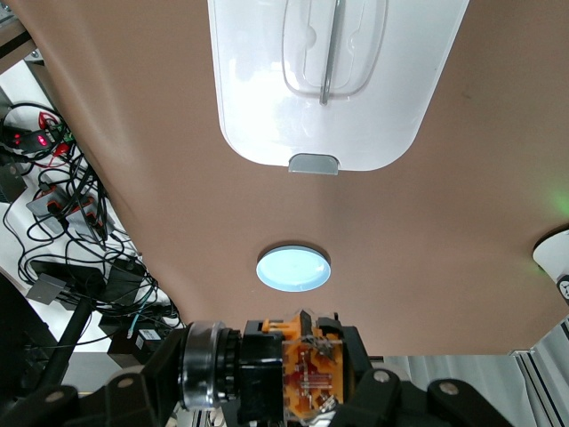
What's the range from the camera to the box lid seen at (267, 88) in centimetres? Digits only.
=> 37.6
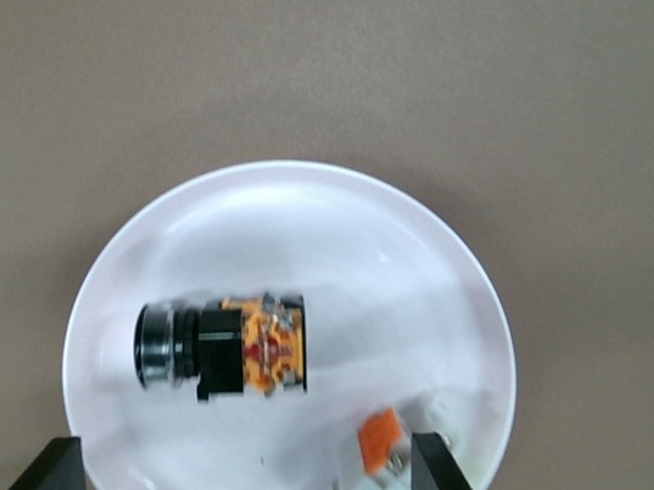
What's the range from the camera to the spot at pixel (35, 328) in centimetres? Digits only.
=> 23.7
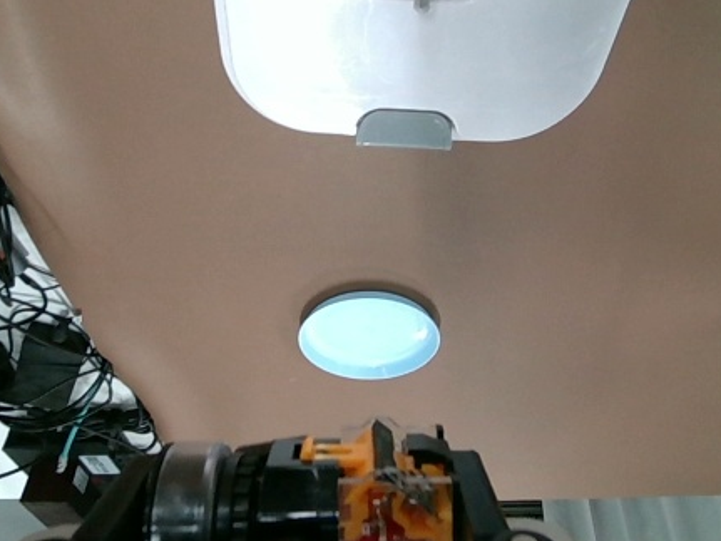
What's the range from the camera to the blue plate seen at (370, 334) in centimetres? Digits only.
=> 86.2
